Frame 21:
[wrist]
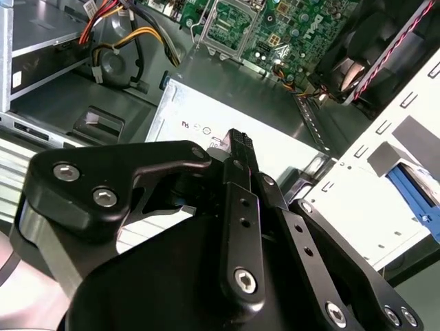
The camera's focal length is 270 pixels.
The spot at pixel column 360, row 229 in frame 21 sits 48.3 cm from the camera.
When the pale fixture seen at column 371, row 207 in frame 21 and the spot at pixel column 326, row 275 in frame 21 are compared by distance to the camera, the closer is the spot at pixel column 326, row 275 in frame 21.
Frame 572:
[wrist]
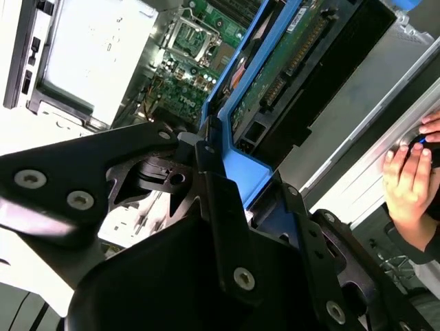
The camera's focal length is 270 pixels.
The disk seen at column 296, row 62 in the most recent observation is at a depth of 12.2 cm.
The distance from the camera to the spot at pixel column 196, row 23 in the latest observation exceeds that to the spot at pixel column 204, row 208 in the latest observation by 28.1 cm.
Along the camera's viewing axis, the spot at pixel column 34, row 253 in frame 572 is 6.2 cm out.
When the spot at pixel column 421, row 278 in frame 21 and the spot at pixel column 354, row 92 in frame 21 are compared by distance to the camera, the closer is the spot at pixel column 354, row 92 in frame 21.
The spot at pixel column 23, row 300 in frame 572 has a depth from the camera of 107.8 cm.
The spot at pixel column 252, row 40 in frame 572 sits 20.1 cm from the camera.
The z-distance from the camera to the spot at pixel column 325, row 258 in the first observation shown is 10.2 cm.
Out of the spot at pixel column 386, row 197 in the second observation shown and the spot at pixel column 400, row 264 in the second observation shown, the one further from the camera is the spot at pixel column 400, row 264 in the second observation shown.
